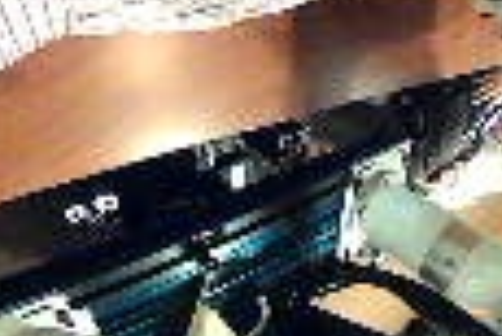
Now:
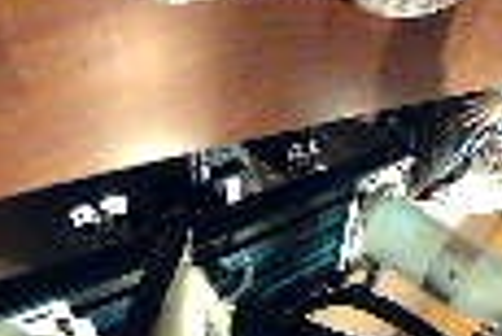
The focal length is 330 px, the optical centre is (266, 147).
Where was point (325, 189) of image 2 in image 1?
[321, 177]
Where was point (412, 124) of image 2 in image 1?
[420, 106]
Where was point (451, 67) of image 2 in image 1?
[445, 49]
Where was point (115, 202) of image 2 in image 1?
[109, 200]
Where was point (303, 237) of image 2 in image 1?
[302, 225]
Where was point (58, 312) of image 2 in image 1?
[59, 304]
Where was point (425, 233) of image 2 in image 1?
[424, 219]
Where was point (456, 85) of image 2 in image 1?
[452, 67]
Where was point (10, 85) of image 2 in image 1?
out of view
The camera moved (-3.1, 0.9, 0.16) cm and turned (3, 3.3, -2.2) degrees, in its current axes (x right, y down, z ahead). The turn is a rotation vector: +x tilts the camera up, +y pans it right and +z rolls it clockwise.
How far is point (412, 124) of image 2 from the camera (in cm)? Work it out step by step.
Same point in image 1: (420, 106)
Lens distortion: too large to triangulate
Estimated depth: about 96.7 cm
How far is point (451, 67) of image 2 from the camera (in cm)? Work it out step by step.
Same point in image 1: (445, 49)
Lens distortion: too large to triangulate
Estimated depth: about 34.9 cm
